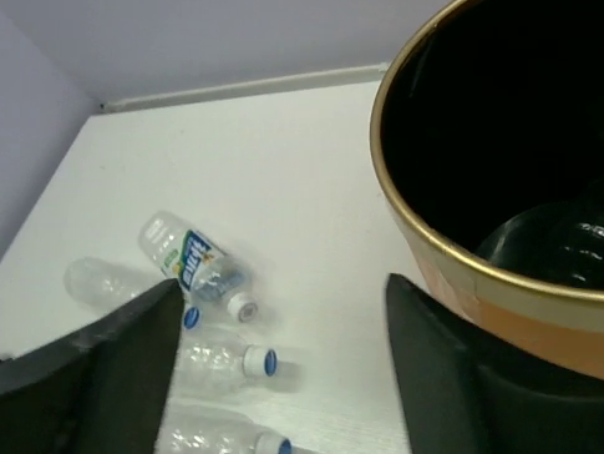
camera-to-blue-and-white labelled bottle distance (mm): 545
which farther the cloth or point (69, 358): Not in frame.
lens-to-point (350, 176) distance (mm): 603
